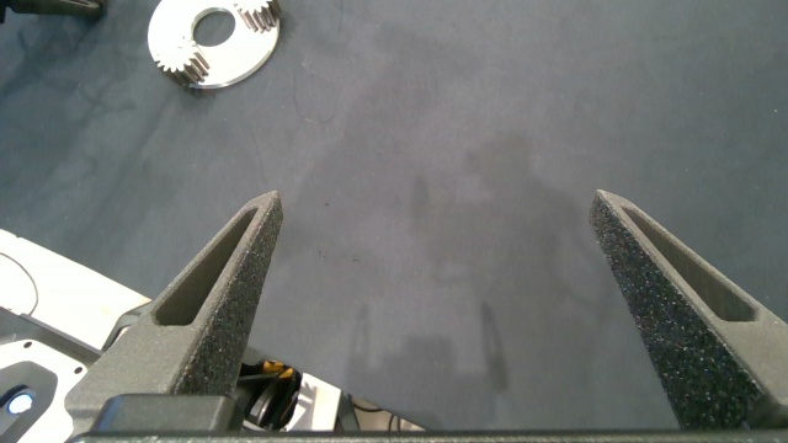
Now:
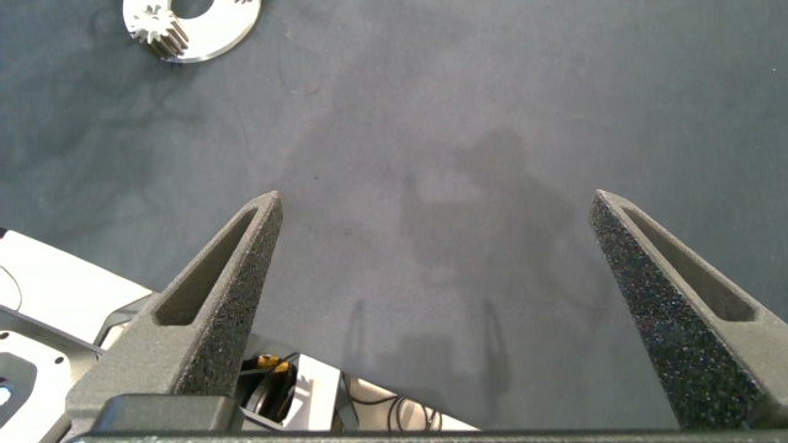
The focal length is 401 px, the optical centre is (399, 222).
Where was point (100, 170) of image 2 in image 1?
[122, 190]
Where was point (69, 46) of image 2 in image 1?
[97, 70]
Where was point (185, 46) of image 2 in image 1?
[205, 73]
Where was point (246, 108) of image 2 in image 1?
[262, 135]
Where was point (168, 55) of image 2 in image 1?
[189, 82]
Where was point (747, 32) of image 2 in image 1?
[750, 73]
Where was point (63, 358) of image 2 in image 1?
[82, 368]
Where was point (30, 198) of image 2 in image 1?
[56, 215]
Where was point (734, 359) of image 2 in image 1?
on the gripper
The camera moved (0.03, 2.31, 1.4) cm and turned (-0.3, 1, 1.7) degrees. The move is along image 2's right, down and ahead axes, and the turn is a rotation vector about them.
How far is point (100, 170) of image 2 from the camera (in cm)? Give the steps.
In image 1: (122, 190)
Lens distortion: small
Without the rotation = (122, 190) rotated by (0.3, -1, -1.7) degrees = (111, 196)
Parallax in y = 196 − 170 = 26 px
Pixels from centre = 196 − 222 = -26 px
Depth = (focal length × move down − pixels from centre × move ahead) ÷ parallax = (401 × 2.31 − (-26) × 1.4) ÷ 26 = (926.31 − (-36.4)) ÷ 26 = 962.71 ÷ 26 = 37.0 cm
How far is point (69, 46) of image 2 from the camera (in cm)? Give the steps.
In image 1: (97, 70)
Lens distortion: small
Without the rotation = (97, 70) rotated by (0.3, -1, -1.7) degrees = (81, 75)
Parallax in y = 75 − 46 = 29 px
Pixels from centre = 75 − 222 = -147 px
Depth = (focal length × move down − pixels from centre × move ahead) ÷ parallax = (401 × 2.31 − (-147) × 1.4) ÷ 29 = (926.31 − (-205.8)) ÷ 29 = 1132.11 ÷ 29 = 39.0 cm
